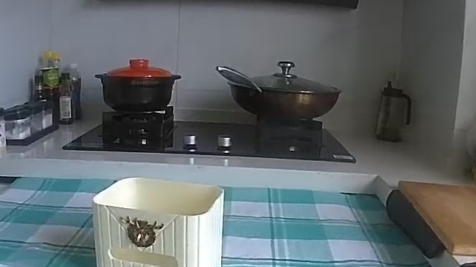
Q: Do you know how wide the red-lidded pot is?
A: 20.6 cm
Q: I need to know which of the red-lidded pot and the wooden cutting board at (471,219) is farther from the camera.
A: The red-lidded pot
